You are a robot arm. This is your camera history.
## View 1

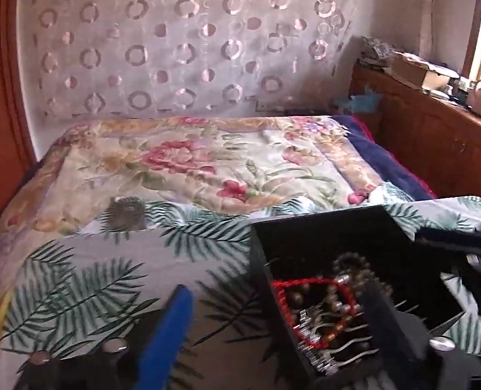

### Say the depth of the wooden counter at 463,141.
about 1.12 m

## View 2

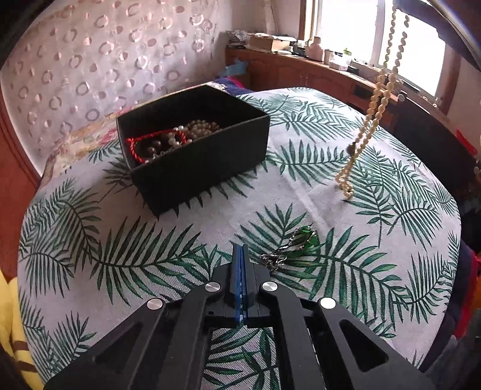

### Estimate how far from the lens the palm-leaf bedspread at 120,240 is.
about 0.14 m

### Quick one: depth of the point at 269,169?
about 0.19 m

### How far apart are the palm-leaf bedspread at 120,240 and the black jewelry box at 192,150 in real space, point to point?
about 0.10 m

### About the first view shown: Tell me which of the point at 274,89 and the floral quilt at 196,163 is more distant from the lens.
the point at 274,89

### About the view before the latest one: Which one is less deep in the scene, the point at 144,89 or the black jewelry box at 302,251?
the black jewelry box at 302,251

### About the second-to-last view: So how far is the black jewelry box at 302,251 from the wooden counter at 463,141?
about 1.44 m

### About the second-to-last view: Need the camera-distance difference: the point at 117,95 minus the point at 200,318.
about 1.57 m

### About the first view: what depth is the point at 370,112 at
about 1.71 m

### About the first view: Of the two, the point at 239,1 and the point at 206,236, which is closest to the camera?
the point at 206,236

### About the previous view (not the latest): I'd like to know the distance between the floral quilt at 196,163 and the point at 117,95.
about 1.22 m

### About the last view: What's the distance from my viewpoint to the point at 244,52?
about 1.43 m

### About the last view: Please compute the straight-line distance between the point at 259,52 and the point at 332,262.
about 1.91 m

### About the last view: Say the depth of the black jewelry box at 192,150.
about 0.13 m

